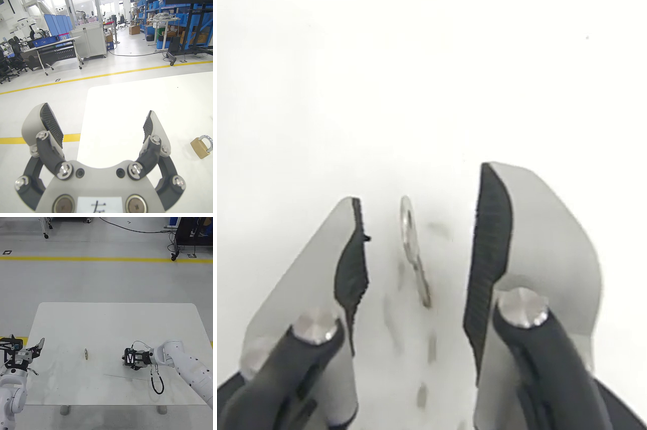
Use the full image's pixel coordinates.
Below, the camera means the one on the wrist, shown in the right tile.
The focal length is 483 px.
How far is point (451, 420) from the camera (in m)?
0.140
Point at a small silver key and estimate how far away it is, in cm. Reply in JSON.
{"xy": [415, 259], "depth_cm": 14.5}
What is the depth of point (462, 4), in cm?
16.2
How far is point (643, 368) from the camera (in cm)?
14.7
